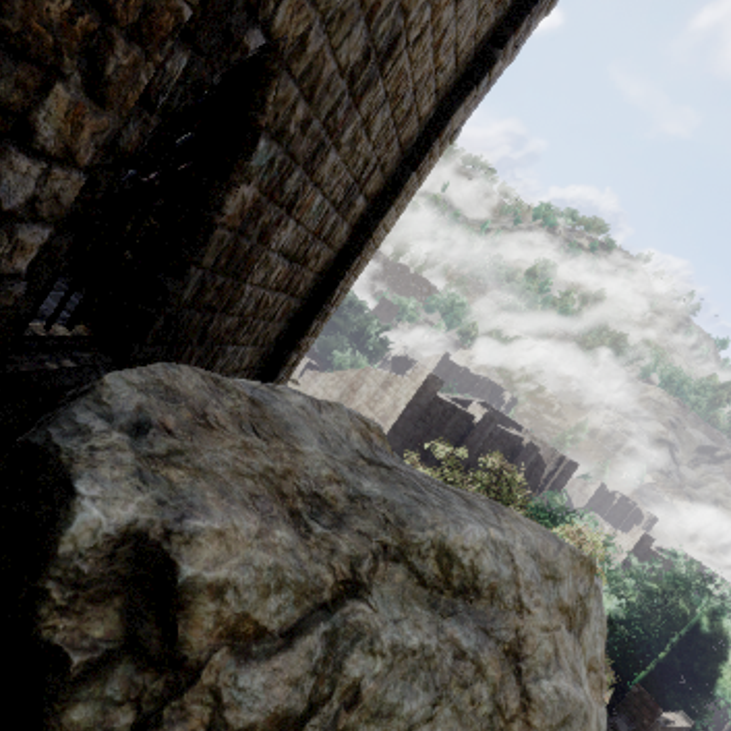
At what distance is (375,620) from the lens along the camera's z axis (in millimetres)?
3833

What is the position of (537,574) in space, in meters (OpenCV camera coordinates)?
(1.27, 1.61, 5.66)

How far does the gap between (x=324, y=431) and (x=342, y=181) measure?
509cm

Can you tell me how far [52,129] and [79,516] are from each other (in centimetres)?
169

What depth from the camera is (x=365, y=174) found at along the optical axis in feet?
31.5

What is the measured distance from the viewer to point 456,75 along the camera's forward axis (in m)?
10.6

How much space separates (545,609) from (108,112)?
4900mm

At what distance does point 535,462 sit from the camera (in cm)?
4540

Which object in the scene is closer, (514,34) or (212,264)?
(212,264)

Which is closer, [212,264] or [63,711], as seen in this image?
[63,711]

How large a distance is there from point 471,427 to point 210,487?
1541 inches

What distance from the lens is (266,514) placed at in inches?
132

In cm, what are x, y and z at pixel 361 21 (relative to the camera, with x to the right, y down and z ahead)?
(-6, -322, 605)

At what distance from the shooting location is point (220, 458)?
3365 millimetres

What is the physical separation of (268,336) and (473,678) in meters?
6.68

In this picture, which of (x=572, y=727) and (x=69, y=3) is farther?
(x=572, y=727)

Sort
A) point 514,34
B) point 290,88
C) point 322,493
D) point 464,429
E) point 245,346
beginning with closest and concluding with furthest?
point 322,493 → point 290,88 → point 245,346 → point 514,34 → point 464,429

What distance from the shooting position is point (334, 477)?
4248mm

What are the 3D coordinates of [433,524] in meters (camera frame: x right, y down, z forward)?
(0.39, 1.01, 4.51)

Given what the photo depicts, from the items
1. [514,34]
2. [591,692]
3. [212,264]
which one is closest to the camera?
[212,264]

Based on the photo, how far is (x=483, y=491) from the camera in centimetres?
3200

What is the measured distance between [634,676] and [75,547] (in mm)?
46716

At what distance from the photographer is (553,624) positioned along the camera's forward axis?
5.84 meters
